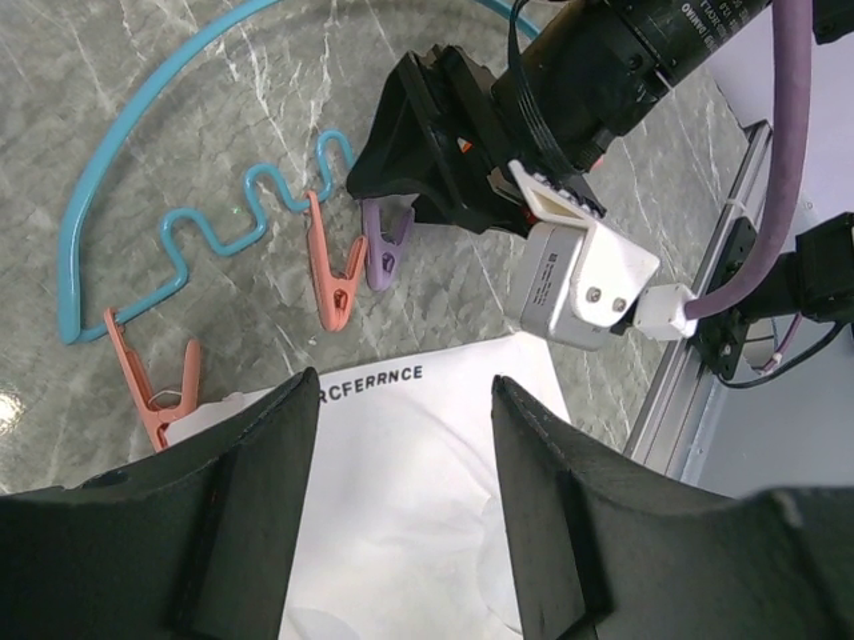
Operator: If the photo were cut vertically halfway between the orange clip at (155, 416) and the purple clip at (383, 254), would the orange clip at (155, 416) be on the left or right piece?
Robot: left
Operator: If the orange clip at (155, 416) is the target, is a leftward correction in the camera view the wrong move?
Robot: no
